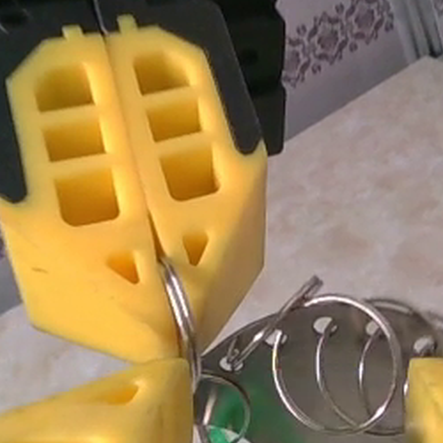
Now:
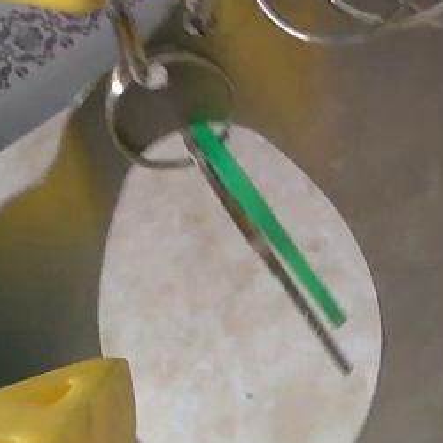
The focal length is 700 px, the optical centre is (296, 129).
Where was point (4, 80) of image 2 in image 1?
out of view
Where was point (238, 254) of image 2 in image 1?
out of view
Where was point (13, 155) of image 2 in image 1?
out of view
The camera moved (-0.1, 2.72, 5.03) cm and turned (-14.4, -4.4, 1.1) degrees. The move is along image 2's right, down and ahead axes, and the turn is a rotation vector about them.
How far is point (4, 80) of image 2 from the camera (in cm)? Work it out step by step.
In image 1: out of view, so can't triangulate
Depth by eye ≈ 77.0 cm
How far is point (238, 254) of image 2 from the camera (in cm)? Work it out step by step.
In image 1: out of view, so can't triangulate
Depth by eye ≈ 51.6 cm
